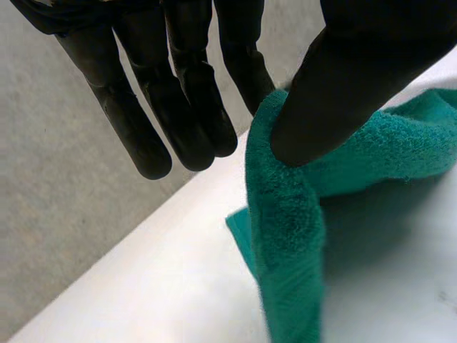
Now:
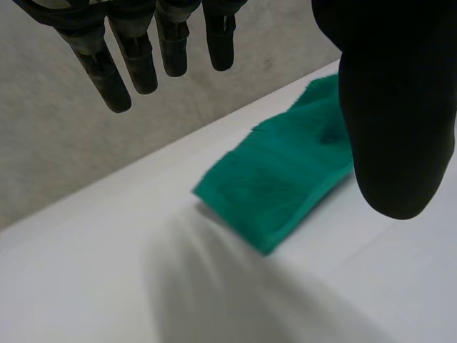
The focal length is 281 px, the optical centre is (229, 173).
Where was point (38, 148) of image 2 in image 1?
[26, 259]
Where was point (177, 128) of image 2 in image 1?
[146, 206]
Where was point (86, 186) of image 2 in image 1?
[76, 280]
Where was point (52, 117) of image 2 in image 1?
[35, 228]
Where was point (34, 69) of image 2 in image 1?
[12, 193]
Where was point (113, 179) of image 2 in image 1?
[100, 267]
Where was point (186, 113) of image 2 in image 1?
[151, 192]
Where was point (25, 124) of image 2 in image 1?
[11, 242]
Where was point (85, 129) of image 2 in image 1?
[66, 230]
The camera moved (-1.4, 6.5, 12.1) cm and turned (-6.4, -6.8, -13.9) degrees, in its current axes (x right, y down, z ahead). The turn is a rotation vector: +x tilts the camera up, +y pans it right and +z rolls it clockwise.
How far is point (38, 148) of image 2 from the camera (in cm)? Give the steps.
Same point in image 1: (26, 259)
Lens distortion: small
Corrected for the turn = (26, 259) rotated by (6.4, 6.8, 13.9) degrees = (66, 179)
Parallax in y = 179 − 148 = 31 px
Pixels from centre = 179 − 173 = 6 px
Depth = (focal length × move down − pixels from centre × move ahead) / parallax = (281 × 6.5 − 6 × 12.1) / 31 = (1826.5 − 72.6) / 31 = 1753.9 / 31 = 56.6 cm
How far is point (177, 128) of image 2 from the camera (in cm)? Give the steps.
Same point in image 1: (146, 206)
Lens distortion: small
Corrected for the turn = (146, 206) rotated by (6.4, 6.8, 13.9) degrees = (180, 158)
Parallax in y = 158 − 128 = 30 px
Pixels from centre = 158 − 173 = -15 px
Depth = (focal length × move down − pixels from centre × move ahead) / parallax = (281 × 6.5 − (-15) × 12.1) / 30 = (1826.5 − (-181.5)) / 30 = 2008 / 30 = 66.9 cm
